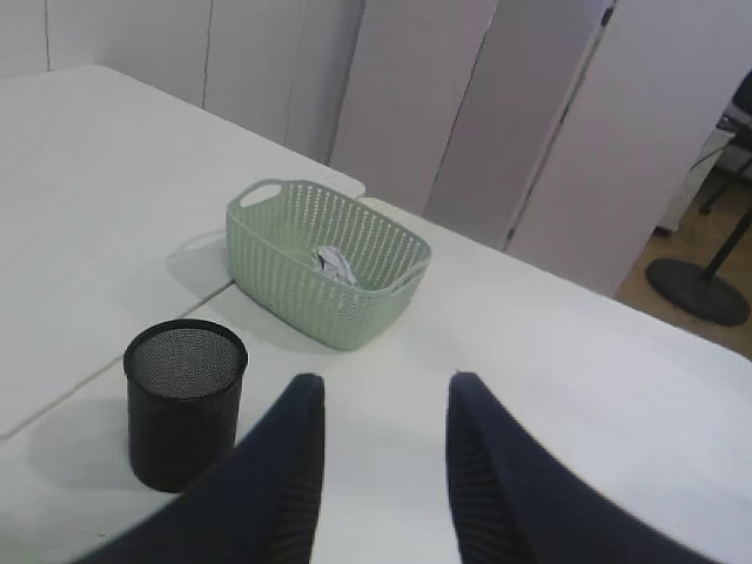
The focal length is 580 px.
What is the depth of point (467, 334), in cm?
67.4
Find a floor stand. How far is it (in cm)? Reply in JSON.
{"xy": [699, 287], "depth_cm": 227.9}
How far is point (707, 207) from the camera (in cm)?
307.4
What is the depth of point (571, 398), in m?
0.62
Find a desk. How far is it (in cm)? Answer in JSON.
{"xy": [564, 388], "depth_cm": 63.5}
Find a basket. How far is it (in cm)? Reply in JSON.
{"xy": [319, 282], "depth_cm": 55.4}
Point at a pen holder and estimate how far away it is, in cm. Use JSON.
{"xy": [185, 405], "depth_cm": 38.5}
